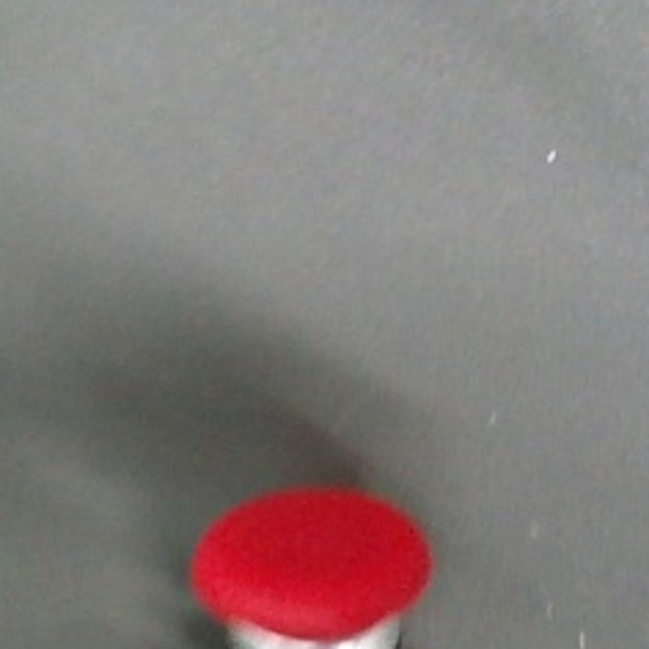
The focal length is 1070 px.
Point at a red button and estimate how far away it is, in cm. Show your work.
Position in the image: (309, 562)
Opposite edges: (193, 565), (430, 565)
Size in pixels = 430 − 193 = 237 px
Actual size ≈ 3.9 cm
Depth = focal length × actual size ÷ size in pixels = 1070 × 3.9 ÷ 237 = 17.6 cm
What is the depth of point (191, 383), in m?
0.186
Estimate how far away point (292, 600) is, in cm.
16.5
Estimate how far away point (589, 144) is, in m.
0.174
